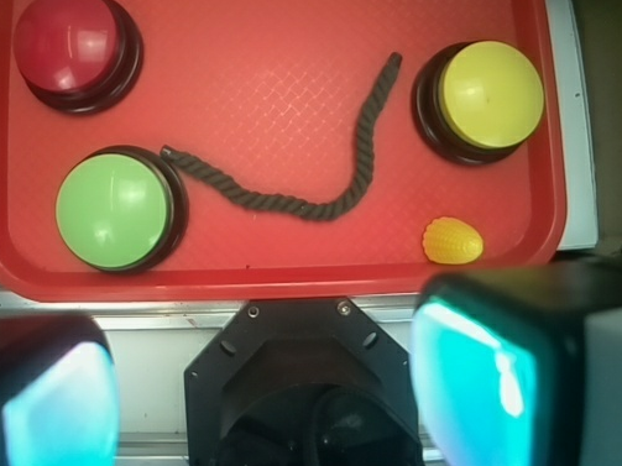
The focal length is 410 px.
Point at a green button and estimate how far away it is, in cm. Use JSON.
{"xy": [113, 200], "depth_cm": 24.7}
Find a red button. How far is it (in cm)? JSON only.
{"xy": [67, 37], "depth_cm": 25.0}
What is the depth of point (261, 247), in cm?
28.0
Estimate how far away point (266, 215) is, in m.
0.281
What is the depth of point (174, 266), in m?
0.279
